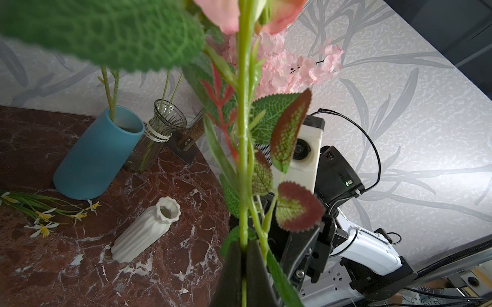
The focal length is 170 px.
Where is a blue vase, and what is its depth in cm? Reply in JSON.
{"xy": [93, 162], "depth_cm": 33.8}
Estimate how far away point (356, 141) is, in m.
0.683
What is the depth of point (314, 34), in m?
0.726
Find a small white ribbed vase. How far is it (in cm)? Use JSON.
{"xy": [151, 225], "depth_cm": 32.7}
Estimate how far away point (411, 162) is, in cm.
61.4
